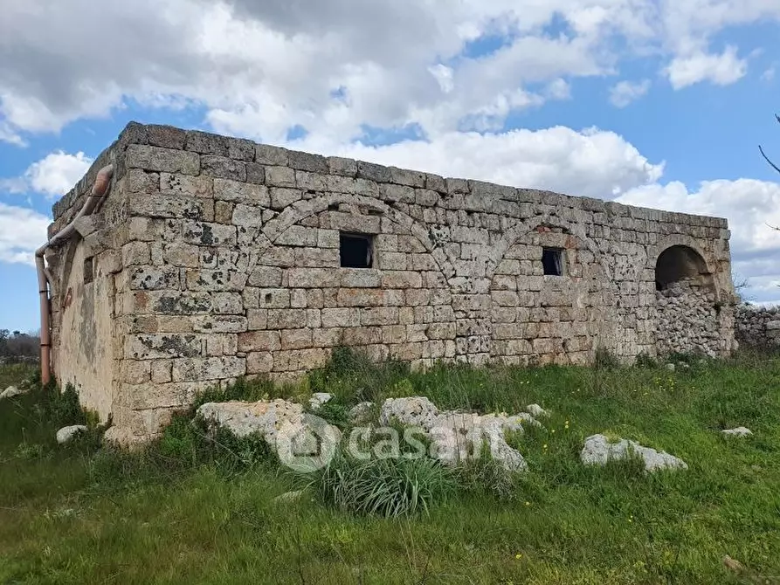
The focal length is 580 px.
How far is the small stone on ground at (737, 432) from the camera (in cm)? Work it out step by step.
Edges: (721, 432), (752, 432)
Actual span ~ 32.8 cm
Apparent span = 752 - 721 = 31 px
Distance = focal length * actual span / apparent span = 580 * 32.8 / 31 = 613.7 cm
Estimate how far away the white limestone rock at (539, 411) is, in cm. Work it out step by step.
Edges: (528, 404), (546, 416)
Actual span ~ 25.1 cm
Apparent span = sqrt((546 - 528)**2 + (416 - 404)**2) = 22 px
Distance = focal length * actual span / apparent span = 580 * 25.1 / 22 = 661.7 cm
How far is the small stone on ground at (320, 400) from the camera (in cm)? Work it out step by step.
Edges: (310, 409), (331, 393)
Actual span ~ 29.4 cm
Apparent span = sqrt((331 - 310)**2 + (409 - 393)**2) = 26 px
Distance = focal length * actual span / apparent span = 580 * 29.4 / 26 = 655.8 cm
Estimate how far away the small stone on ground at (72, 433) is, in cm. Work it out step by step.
Edges: (56, 441), (86, 426)
Actual span ~ 41.1 cm
Apparent span = sqrt((86 - 56)**2 + (441 - 426)**2) = 34 px
Distance = focal length * actual span / apparent span = 580 * 41.1 / 34 = 701.1 cm
